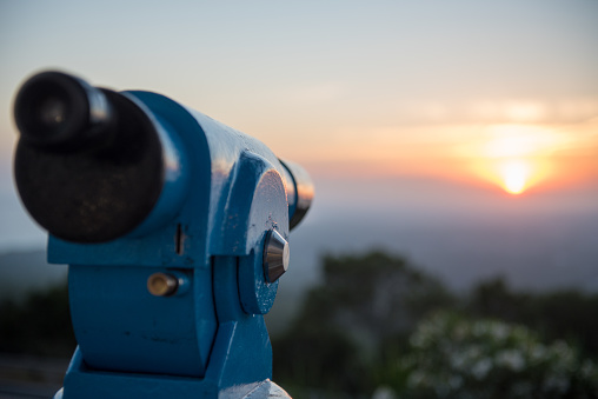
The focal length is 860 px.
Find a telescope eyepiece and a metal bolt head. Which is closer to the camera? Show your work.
Telescope eyepiece: at (60, 112), depth ≈ 60.2 cm
Metal bolt head: at (276, 255), depth ≈ 80.6 cm
Depths: 60.2 < 80.6
Answer: telescope eyepiece
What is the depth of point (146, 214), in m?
0.66
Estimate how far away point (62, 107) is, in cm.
60.3
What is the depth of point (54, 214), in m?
0.66
